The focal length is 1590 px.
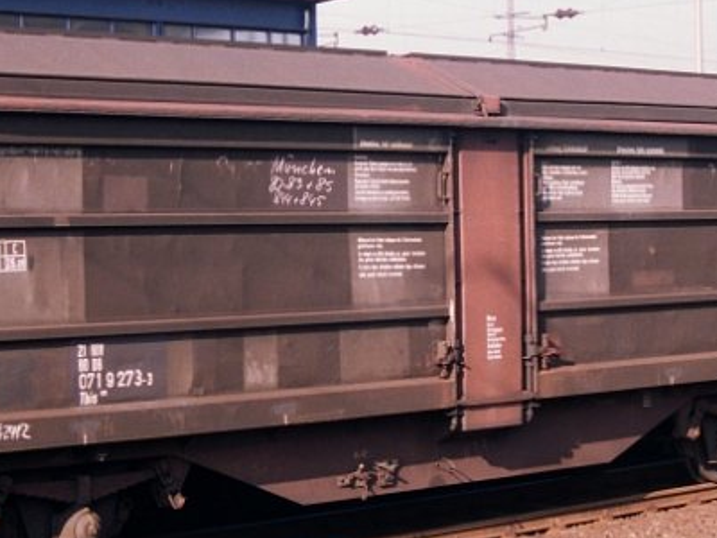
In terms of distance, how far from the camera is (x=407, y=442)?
10.4 metres

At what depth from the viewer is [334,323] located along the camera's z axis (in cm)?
979

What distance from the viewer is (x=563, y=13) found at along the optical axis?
139ft

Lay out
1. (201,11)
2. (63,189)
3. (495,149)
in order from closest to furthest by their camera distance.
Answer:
(63,189) < (495,149) < (201,11)

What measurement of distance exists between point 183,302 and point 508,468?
308 cm

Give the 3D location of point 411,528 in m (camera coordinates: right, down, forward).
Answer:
(0.38, 1.87, 11.54)

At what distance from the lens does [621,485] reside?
13.3 metres

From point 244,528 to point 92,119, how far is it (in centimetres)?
354

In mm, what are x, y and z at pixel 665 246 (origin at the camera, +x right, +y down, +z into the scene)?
(2263, -166, 11764)

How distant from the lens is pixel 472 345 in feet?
34.4

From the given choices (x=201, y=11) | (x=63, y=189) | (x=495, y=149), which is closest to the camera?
(x=63, y=189)

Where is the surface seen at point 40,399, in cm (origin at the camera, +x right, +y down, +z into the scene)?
(-171, 70, 854)

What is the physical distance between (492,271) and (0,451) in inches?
144

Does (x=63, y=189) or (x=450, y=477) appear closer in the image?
(x=63, y=189)

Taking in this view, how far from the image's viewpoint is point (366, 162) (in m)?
9.97

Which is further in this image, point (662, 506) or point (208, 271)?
point (662, 506)

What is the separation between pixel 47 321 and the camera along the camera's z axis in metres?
8.57

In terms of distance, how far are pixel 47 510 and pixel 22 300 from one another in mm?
1332

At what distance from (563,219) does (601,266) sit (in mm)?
514

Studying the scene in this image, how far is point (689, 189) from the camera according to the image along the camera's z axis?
11968 mm

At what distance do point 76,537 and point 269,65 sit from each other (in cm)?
311

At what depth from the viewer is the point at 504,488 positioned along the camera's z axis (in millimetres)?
12821

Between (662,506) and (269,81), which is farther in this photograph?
(662,506)
